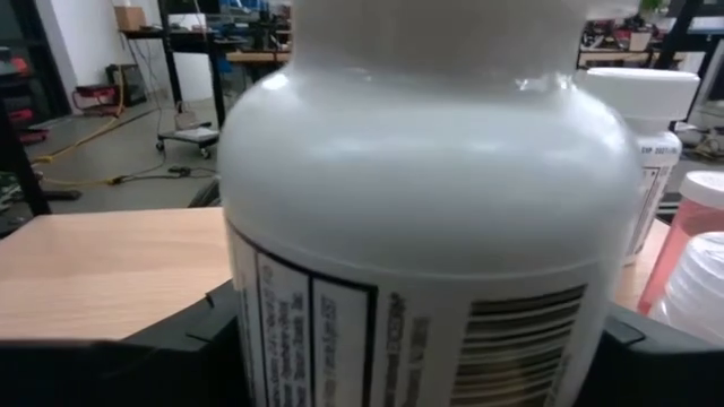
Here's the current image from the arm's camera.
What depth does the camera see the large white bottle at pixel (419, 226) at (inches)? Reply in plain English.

The depth of the large white bottle at pixel (419, 226) is 1.7 in.

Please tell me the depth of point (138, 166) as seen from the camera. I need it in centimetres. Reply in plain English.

In this image, the depth of point (138, 166) is roughly 273.9 cm.

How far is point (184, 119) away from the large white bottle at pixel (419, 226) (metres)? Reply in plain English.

The 3D distance between point (184, 119) and the large white bottle at pixel (419, 226) comes to 3.550 m.

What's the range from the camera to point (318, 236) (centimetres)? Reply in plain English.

Point (318, 236) sits 4.6 cm from the camera.

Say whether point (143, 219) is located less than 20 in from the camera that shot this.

yes

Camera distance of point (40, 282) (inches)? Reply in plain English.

The camera is separated from point (40, 282) by 7.0 in.

